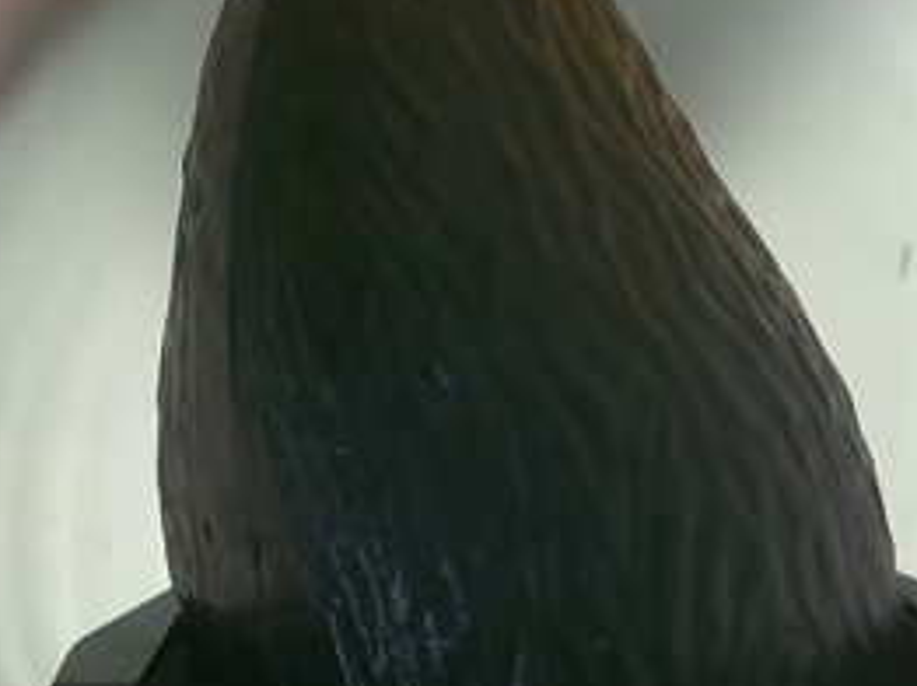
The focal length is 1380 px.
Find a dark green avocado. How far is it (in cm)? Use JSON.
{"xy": [530, 540], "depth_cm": 9.2}
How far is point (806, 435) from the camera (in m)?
0.100
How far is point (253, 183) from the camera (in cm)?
9.8
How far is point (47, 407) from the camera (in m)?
0.173
